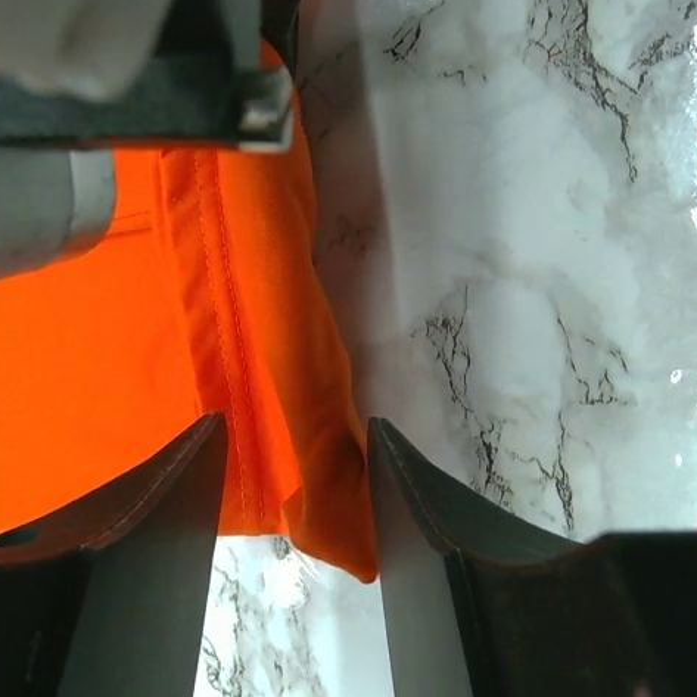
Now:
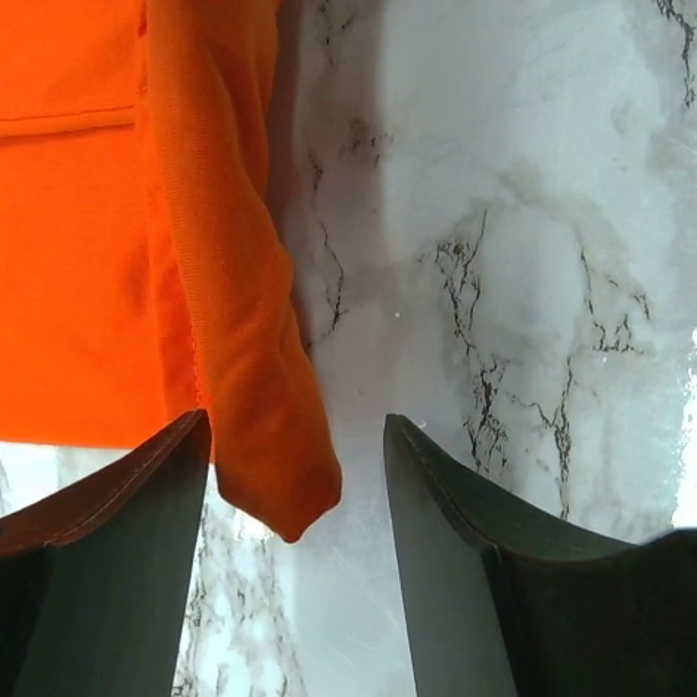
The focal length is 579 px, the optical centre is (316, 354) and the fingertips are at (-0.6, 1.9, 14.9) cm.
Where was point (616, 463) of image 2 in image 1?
[616, 508]
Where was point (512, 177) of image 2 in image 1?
[486, 255]
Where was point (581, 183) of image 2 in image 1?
[548, 255]
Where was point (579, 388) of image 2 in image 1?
[573, 440]
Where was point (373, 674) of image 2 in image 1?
out of view
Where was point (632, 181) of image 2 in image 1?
[594, 250]
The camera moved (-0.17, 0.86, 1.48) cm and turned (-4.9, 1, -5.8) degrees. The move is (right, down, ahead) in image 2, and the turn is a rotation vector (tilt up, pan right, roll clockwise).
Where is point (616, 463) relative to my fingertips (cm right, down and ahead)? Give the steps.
Same point in image 1: (616, 508)
Lens distortion: small
Without the rotation = (616, 508) rotated by (4.9, -1, 5.8) degrees = (583, 483)
Shift in x = 583 − 616 = -33 px
Pixels from centre = 583 − 316 = 267 px
Depth = (focal length × move right − pixels from centre × move ahead) ÷ shift = (579 × (-0.17) − 267 × 1.48) ÷ (-33) = (-98.43 − 395.16) ÷ (-33) = -493.59 ÷ (-33) = 15.0 cm
Right of the camera = (x − centre x) × depth ÷ focal length = (616 − 316) × 15.0 ÷ 579 = 7.8 cm
Down from the camera = (y − centre y) × depth ÷ focal length = (463 − 354) × 15.0 ÷ 579 = 2.8 cm
From the fingertips = (right, down, depth) − fingertips = (7.8, 2.8, 15.0) − (-0.6, 1.9, 14.9) = (8.4, 0.9, 0.1) cm
Is that point where the fingertips would close? no
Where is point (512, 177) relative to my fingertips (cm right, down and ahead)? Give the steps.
Same point in image 1: (486, 255)
Lens distortion: small
Without the rotation = (486, 255) rotated by (4.9, -1, 5.8) degrees = (490, 221)
Shift in y = 221 − 177 = 44 px
Pixels from centre = 221 − 354 = -133 px
Depth = (focal length × move down − pixels from centre × move ahead) ÷ shift = (579 × 0.86 − (-133) × 1.48) ÷ 44 = (497.94 − (-196.84)) ÷ 44 = 694.78 ÷ 44 = 15.8 cm
Right of the camera = (x − centre x) × depth ÷ focal length = (512 − 316) × 15.8 ÷ 579 = 5.3 cm
Down from the camera = (y − centre y) × depth ÷ focal length = (177 − 354) × 15.8 ÷ 579 = -4.8 cm
From the fingertips = (right, down, depth) − fingertips = (5.3, -4.8, 15.8) − (-0.6, 1.9, 14.9) = (5.9, -6.7, 0.9) cm
Is that point where the fingertips would close? no
